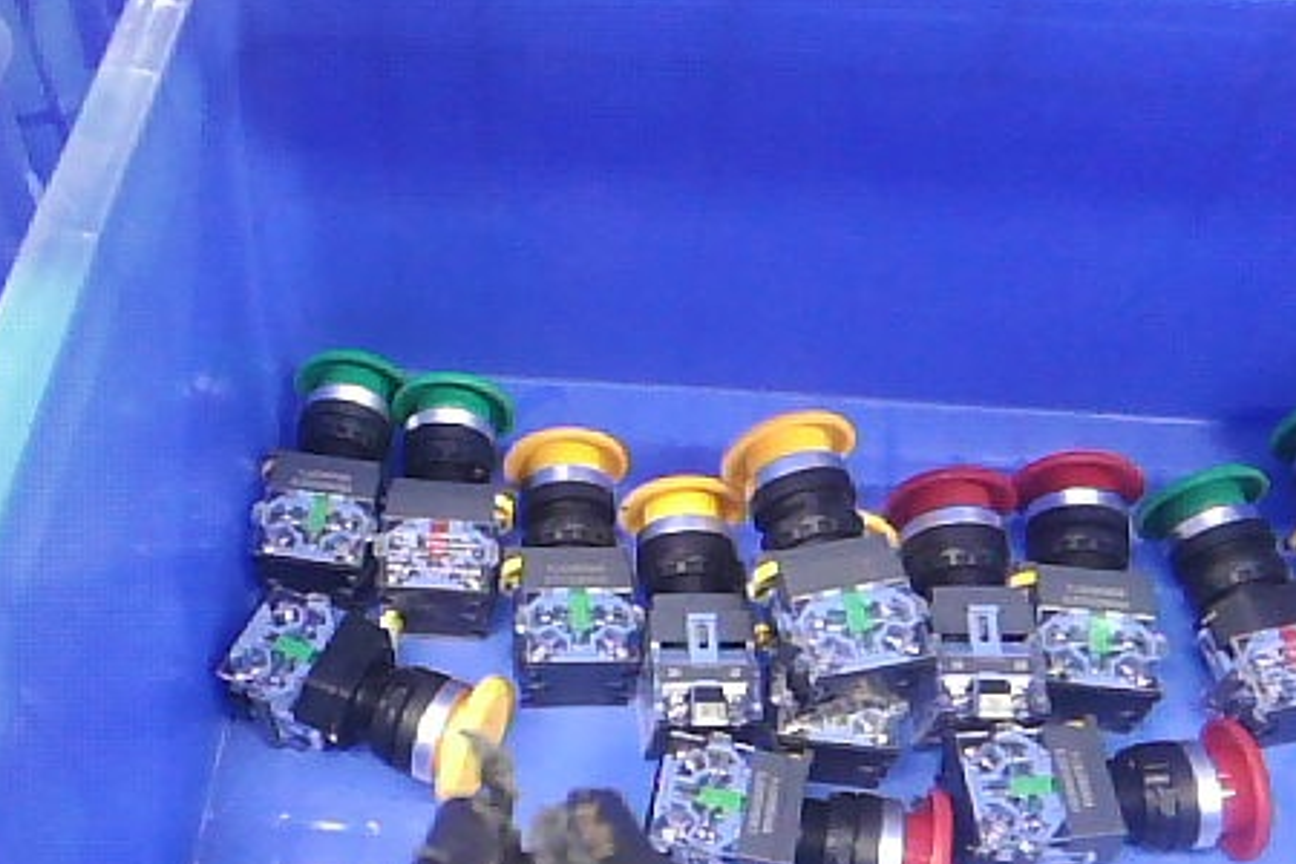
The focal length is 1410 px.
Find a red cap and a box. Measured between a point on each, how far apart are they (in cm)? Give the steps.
Red cap: at (966, 485), depth ≈ 41.6 cm
Box: at (1049, 200), depth ≈ 40.0 cm
Difference across the image ≈ 8.1 cm
Depth difference = 41.6 − 40.0 = 1.6 cm
Total distance = √(difference across the image² + depth difference²) = √(8.1² + 1.6²) = 8.3 cm
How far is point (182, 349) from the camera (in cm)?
35.4
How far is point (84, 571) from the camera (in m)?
0.297
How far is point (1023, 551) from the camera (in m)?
0.431
